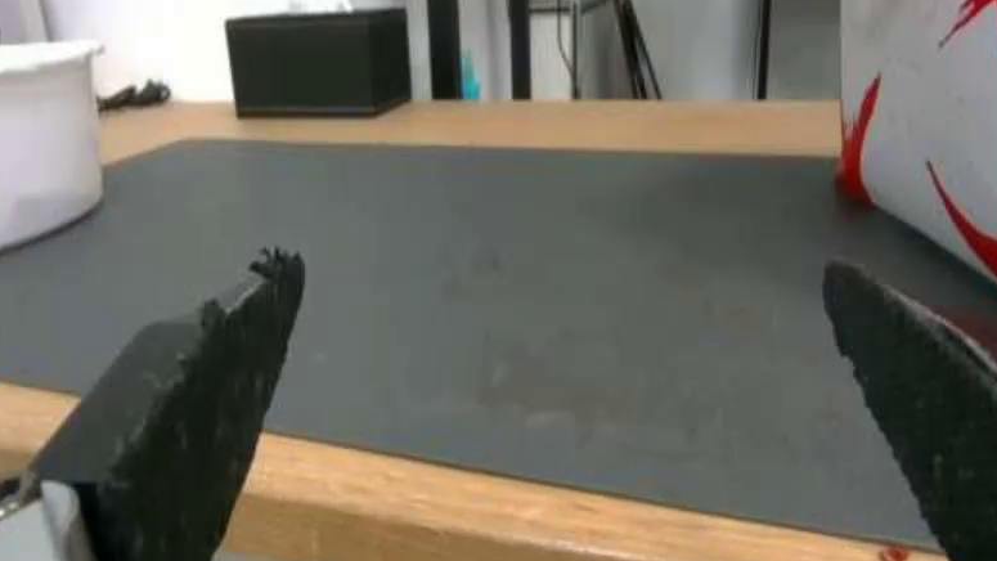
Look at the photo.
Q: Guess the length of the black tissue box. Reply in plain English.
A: The actual length of the black tissue box is close to 0.226 m.
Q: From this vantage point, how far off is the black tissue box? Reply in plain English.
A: From where the picture was taken, the black tissue box is about 0.789 m away.
